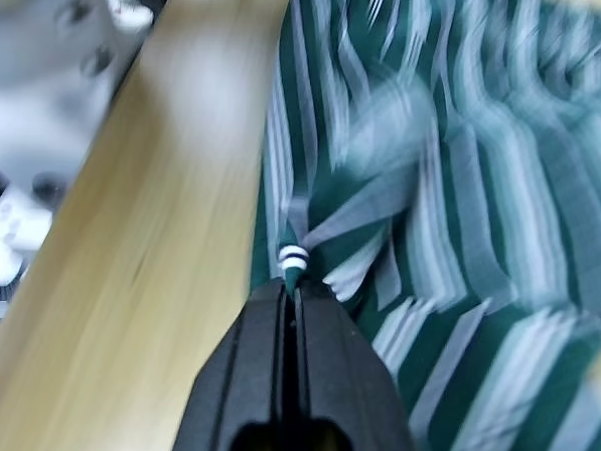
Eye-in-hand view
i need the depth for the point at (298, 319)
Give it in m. approximately 0.073 m
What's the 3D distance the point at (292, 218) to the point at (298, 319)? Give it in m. approximately 0.052 m
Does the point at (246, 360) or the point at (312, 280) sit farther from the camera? the point at (312, 280)
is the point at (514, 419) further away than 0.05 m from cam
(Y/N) Y
